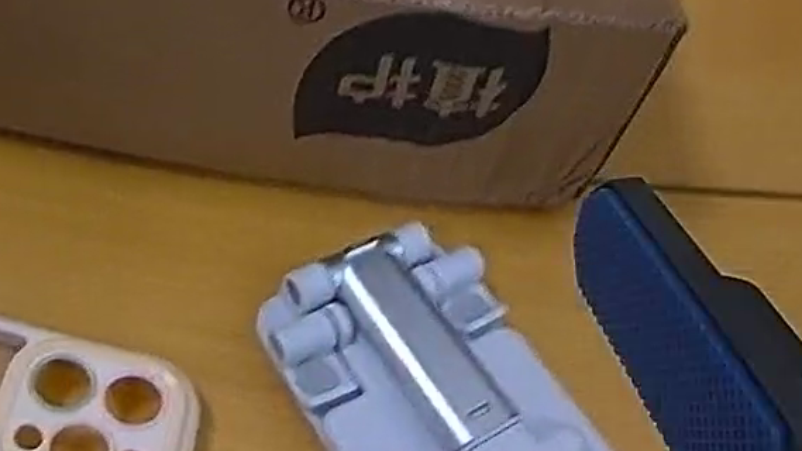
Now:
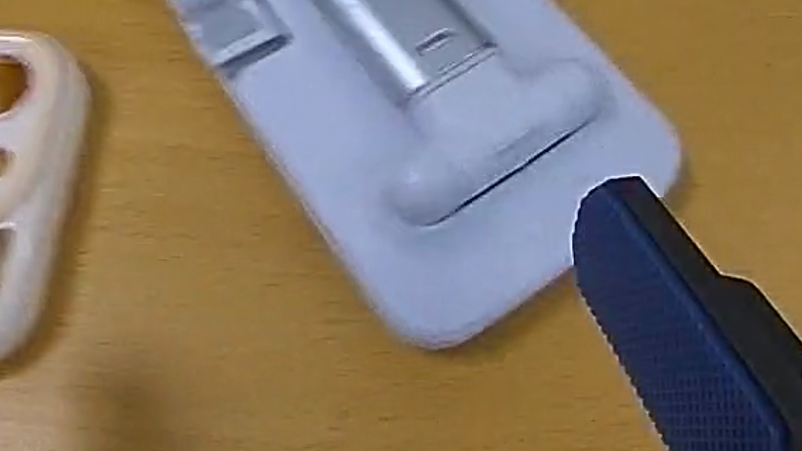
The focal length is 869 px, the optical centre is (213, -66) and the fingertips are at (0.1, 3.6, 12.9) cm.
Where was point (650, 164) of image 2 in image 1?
out of view
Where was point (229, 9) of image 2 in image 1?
[317, 362]
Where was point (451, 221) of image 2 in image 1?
out of view
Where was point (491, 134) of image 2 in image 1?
out of view
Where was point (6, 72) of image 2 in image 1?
[139, 390]
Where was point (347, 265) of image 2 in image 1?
out of view
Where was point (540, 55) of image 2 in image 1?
[547, 421]
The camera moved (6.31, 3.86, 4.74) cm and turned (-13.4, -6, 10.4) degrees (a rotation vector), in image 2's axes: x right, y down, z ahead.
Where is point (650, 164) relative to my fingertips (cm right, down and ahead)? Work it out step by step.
In image 1: out of view, so can't triangulate
Estimated depth ≈ 13.7 cm
Right of the camera ≈ 7.8 cm
Down from the camera ≈ 4.1 cm
From the fingertips = (right, down, depth) - fingertips = (7.8, 4.1, 13.7) - (0.1, 3.6, 12.9) = (7.7, 0.5, 0.8) cm
Would the fingertips close on that exact spot? no
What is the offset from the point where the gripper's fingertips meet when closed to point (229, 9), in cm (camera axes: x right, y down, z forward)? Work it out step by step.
In image 1: (317, 362)
Lens distortion: too large to triangulate
Estimated depth ≈ 17.5 cm
Right of the camera = (x - centre x) * depth / focal length = (229 - 213) * 17.5 / 869 = 0.3 cm
Down from the camera = (y - centre y) * depth / focal length = (9 - (-66)) * 17.5 / 869 = 1.5 cm
From the fingertips = (right, down, depth) - fingertips = (0.3, 1.5, 17.5) - (0.1, 3.6, 12.9) = (0.2, -2.1, 4.6) cm
Would the fingertips close on that exact spot? no
